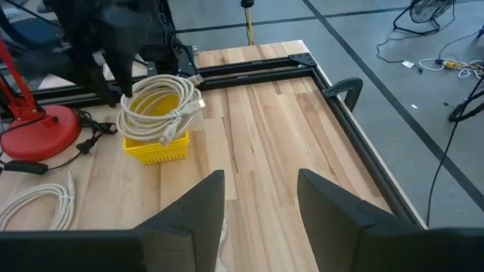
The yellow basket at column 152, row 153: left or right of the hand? left
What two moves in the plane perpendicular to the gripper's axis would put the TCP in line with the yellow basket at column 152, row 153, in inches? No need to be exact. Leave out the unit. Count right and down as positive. -7, 5
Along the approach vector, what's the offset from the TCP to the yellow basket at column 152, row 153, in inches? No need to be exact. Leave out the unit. 12
